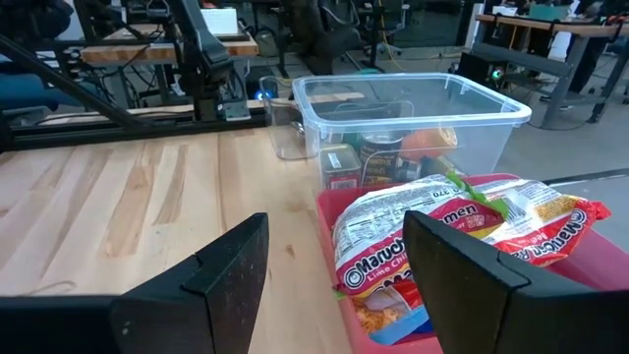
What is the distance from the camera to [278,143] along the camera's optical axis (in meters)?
0.583

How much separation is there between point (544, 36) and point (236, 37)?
290.2 centimetres

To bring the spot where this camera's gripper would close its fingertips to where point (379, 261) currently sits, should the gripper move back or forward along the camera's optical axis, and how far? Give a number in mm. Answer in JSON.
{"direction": "forward", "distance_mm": 120}

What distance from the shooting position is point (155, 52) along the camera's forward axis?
1543 mm

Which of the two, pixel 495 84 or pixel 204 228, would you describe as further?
pixel 495 84

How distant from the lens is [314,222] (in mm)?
418

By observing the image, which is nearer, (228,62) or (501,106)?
(501,106)

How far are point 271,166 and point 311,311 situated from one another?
0.287 metres

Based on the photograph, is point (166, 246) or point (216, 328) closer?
point (216, 328)

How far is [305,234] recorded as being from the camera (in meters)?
0.398

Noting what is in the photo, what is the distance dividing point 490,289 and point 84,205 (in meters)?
0.518

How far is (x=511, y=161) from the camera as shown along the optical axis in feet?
7.697

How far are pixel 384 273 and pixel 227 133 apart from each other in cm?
51.3

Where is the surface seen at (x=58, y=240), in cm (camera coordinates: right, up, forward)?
(-30.8, -7.7, 38.2)

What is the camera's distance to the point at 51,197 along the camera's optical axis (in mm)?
458

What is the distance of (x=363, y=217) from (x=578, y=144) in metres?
3.164

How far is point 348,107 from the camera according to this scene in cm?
48.1

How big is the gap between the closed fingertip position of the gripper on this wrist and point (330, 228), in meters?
0.221

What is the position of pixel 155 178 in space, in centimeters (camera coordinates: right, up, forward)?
(-25.1, -0.3, 50.6)

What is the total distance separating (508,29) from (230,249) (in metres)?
4.197

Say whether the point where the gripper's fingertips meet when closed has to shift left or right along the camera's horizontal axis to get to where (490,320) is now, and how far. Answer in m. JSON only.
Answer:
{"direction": "right", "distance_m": 0.029}

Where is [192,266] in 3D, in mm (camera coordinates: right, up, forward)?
(-26, -19, 68)

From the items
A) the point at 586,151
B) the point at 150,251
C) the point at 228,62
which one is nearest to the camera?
the point at 150,251

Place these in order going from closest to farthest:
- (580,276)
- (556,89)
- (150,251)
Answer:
(580,276)
(150,251)
(556,89)

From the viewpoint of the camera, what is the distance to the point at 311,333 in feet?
0.935

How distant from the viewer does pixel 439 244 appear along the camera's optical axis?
90mm

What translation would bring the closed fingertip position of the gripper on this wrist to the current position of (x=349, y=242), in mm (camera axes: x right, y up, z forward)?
(17, -32, 138)
